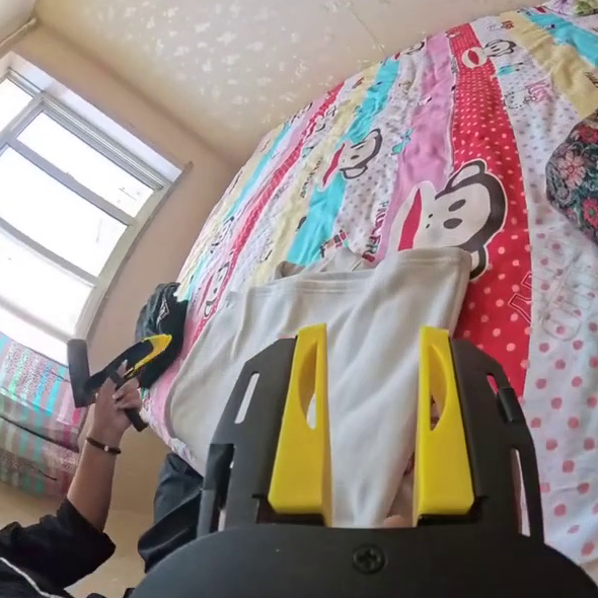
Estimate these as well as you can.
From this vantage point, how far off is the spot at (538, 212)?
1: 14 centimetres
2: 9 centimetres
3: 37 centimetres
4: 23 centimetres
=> 4
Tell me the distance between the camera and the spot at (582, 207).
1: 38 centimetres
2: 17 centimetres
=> 2
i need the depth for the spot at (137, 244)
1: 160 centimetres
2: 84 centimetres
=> 1
